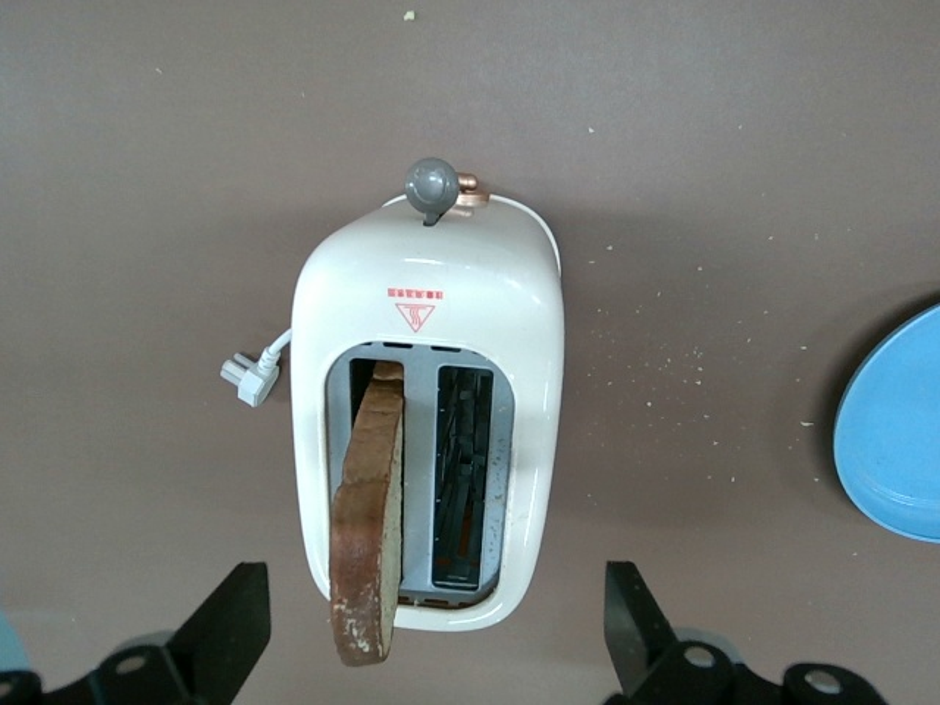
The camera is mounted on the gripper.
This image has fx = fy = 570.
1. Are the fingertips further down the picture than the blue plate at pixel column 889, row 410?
yes
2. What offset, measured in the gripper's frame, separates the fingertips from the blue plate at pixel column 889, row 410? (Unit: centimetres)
30.7 to the right, 0.4 up and 24.1 forward
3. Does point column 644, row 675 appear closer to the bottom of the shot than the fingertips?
yes
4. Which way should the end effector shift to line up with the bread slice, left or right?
left
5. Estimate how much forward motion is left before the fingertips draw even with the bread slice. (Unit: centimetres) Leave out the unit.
5.4
